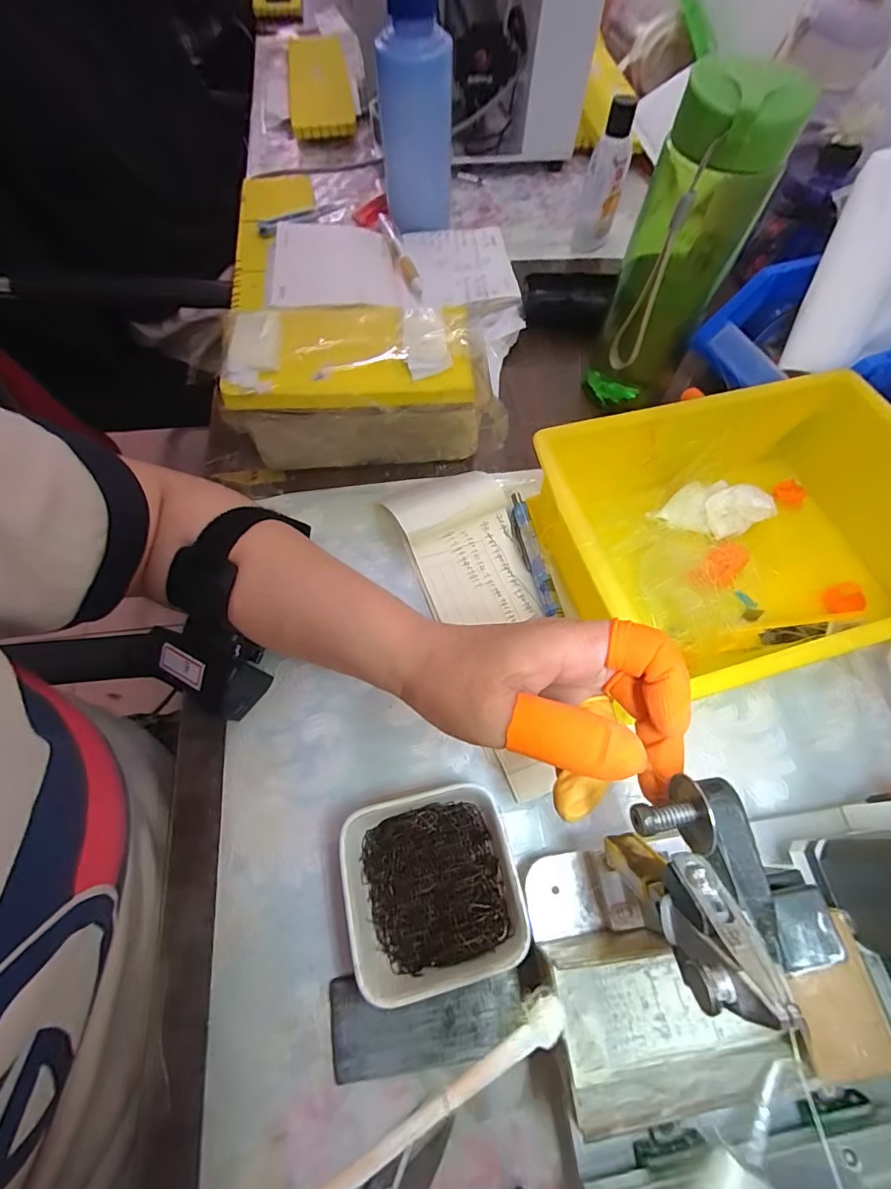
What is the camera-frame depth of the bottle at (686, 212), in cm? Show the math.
Edge pixels: (775, 62), (606, 413)
Actual size across the line of sight ≈ 27.3 cm
Size in pixels = √((775 − 606)² + (413 − 62)²) = 390 px
Focal length ≈ 490 px
Depth = focal length × actual size / size in pixels = 490 × 27.3 / 390 = 34.3 cm
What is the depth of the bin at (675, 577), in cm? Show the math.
Edge pixels: (529, 514), (890, 514)
Actual size across the line of sight ≈ 23.3 cm
Size in pixels = 890 − 529 = 361 px
Depth = focal length × actual size / size in pixels = 490 × 23.3 / 361 = 31.6 cm
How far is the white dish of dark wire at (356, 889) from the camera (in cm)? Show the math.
Edge pixels: (404, 794), (453, 991)
Actual size across the line of sight ≈ 10.0 cm
Size in pixels = √((453 − 404)² + (991 − 794)²) = 203 px
Depth = focal length × actual size / size in pixels = 490 × 10.0 / 203 = 24.1 cm
